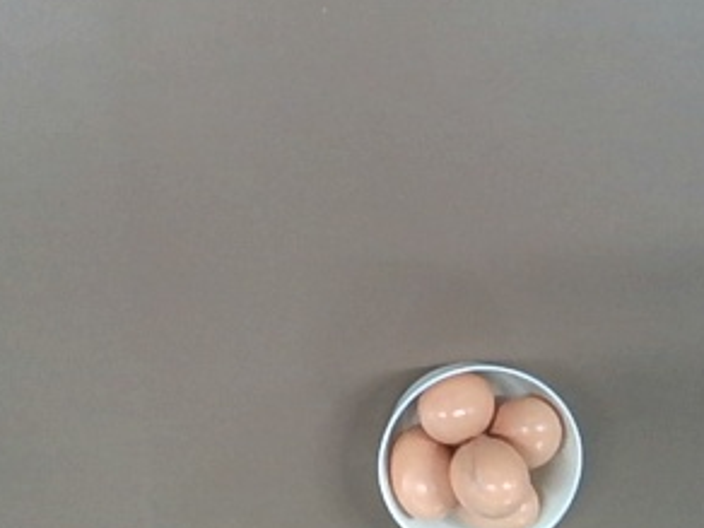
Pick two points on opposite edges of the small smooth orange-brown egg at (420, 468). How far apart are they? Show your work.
True size: about 5.0 cm
Edges: (414, 427), (427, 516)
Size in the image = sqrt((427 - 414)^2 + (516 - 427)^2) = 90 px
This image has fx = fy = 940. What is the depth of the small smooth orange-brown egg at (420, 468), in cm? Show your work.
Depth = focal length * true size / size in the image = 940 * 5.0 / 90 = 52.2 cm
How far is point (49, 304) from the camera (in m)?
0.564
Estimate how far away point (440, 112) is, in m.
0.553
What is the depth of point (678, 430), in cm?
58.1
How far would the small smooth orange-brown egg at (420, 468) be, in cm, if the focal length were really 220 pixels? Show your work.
Depth = focal length * true size / size in the image = 220 * 5.0 / 90 = 12.2 cm
